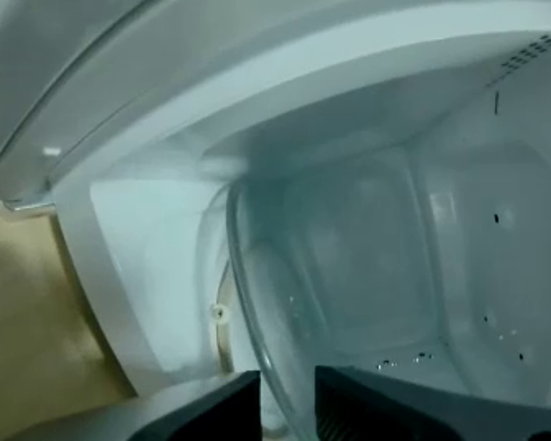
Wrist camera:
* **depth of point (478, 374) (centimetres):** 17.5
* **point (428, 310) camera depth (centimetres):** 27.3
* **depth order point (459, 150) vs point (432, 348) - farther:** point (432, 348)
* **distance from camera to point (496, 364) (centimetres):** 15.0
